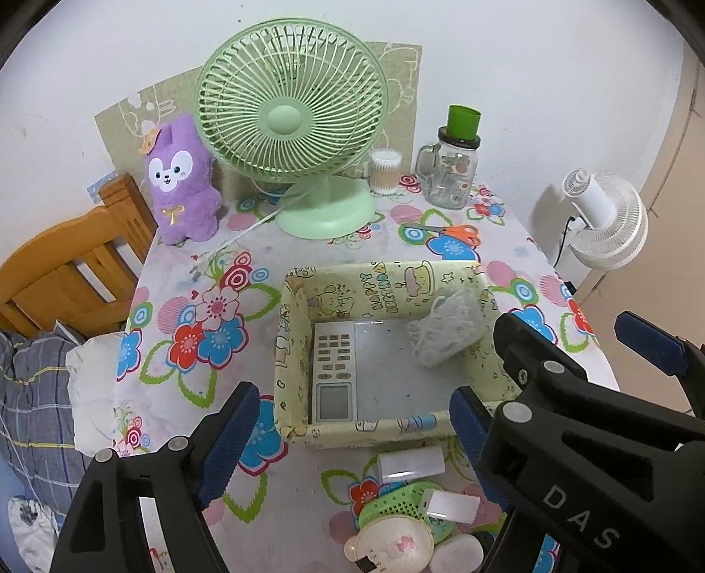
Give the range difference of the green desk fan at (293, 123) relative to the small white block at (451, 504). around 79mm
I need the actual distance from the white rectangular case at (412, 463) to the surface at (198, 383), not the on-screen one. around 259mm
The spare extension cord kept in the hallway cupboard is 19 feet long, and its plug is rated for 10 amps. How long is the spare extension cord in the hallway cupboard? 19 feet
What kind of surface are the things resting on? They are on a table covered with a white cloth printed with colourful flowers.
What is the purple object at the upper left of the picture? It is a purple plush toy with a white face.
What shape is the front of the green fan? Round, like a circle.
